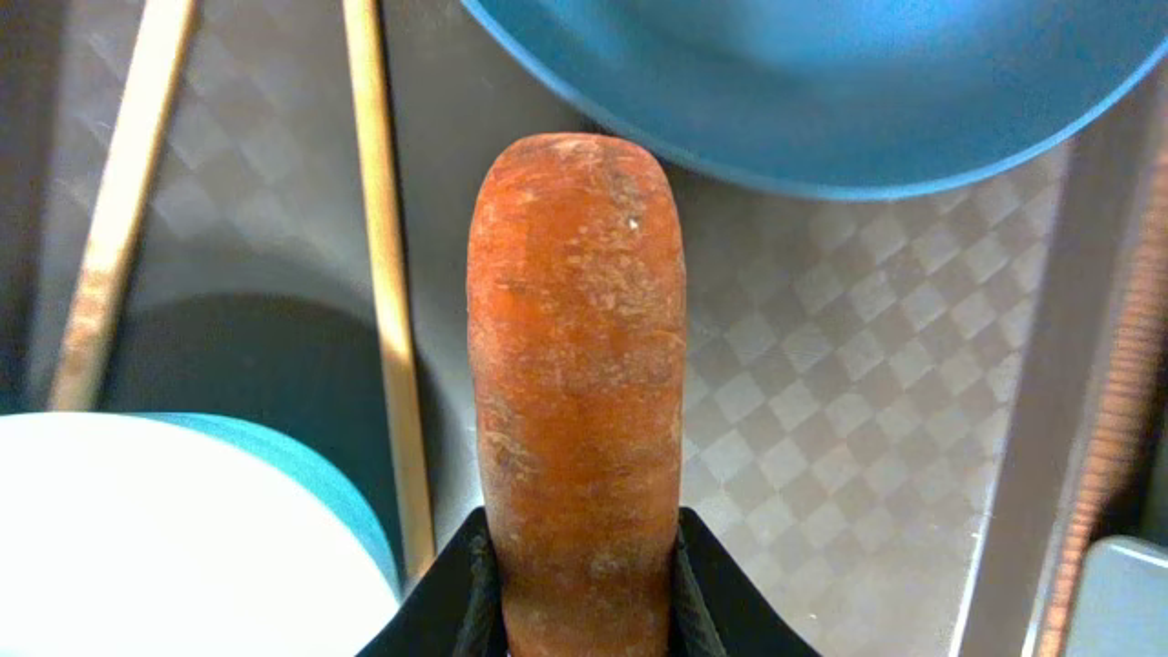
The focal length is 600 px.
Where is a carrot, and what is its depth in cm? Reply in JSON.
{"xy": [573, 261], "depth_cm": 7.2}
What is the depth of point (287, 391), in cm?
15.1
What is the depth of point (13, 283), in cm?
13.8
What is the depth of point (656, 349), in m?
0.077
